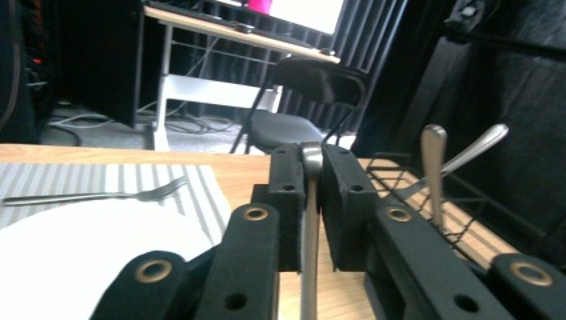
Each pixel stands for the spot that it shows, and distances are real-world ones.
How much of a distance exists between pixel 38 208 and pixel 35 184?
4.9 centimetres

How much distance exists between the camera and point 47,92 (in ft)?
4.766

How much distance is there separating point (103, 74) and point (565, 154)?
2022 millimetres

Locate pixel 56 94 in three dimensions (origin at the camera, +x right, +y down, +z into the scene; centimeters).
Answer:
(-122.6, -35.9, 156.2)

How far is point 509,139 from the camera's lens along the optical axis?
46.79 inches

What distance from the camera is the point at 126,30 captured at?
1304mm

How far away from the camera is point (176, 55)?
5.606 feet

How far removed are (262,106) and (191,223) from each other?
1.716 meters

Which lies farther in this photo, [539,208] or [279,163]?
[539,208]

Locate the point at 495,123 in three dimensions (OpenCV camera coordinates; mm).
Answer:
(923, -157, 1233)

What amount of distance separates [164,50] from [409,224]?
1.689 m

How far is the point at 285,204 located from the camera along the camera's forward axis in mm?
78

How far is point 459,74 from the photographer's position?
1371mm

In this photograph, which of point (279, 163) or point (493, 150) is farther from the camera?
point (493, 150)

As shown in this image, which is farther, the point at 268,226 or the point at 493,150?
the point at 493,150

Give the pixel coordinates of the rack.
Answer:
[427,200]

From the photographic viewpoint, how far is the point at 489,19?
1268 millimetres

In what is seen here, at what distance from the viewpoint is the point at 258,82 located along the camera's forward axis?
202.1cm
